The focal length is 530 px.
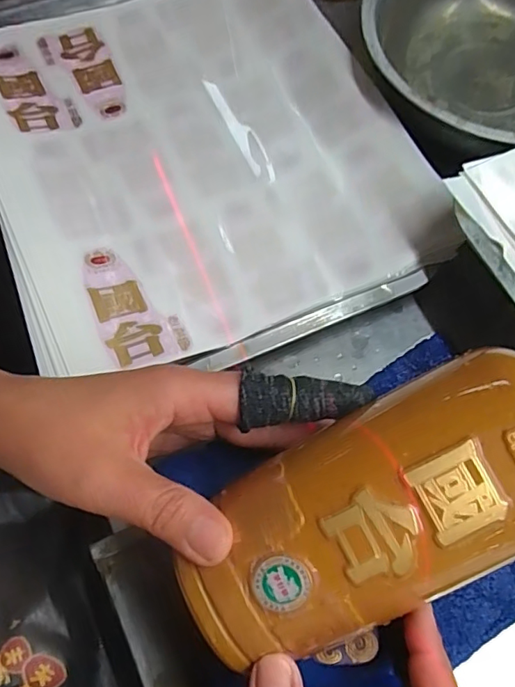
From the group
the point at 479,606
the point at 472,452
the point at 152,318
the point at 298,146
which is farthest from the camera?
the point at 298,146

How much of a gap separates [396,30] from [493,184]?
0.181 meters

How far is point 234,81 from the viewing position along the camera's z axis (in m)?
0.436

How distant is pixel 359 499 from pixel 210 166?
0.959 feet

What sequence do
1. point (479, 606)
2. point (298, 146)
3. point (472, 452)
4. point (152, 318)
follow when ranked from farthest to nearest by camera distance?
point (298, 146), point (152, 318), point (479, 606), point (472, 452)

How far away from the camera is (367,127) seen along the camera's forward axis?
15.83 inches

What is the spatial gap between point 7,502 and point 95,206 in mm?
202

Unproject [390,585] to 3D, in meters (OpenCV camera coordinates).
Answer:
(0.049, 0.088, 0.179)

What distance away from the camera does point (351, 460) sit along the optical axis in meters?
0.192

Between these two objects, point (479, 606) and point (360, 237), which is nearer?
point (479, 606)

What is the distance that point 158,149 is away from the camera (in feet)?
1.352

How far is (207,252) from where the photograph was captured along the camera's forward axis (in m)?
0.372

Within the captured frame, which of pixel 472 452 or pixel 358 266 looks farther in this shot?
pixel 358 266

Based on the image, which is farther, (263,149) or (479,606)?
(263,149)

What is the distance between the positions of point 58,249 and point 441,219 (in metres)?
0.246

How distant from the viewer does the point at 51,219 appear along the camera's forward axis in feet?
1.217

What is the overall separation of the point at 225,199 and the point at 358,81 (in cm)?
13.4

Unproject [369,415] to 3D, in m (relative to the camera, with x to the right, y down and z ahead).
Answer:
(0.046, 0.030, 0.213)

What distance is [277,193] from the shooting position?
0.391 m

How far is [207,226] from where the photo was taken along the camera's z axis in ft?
1.252

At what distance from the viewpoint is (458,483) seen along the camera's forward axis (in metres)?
0.176

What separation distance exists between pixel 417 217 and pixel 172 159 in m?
0.179

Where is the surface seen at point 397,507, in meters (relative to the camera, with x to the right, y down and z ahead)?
(0.050, 0.058, 0.178)
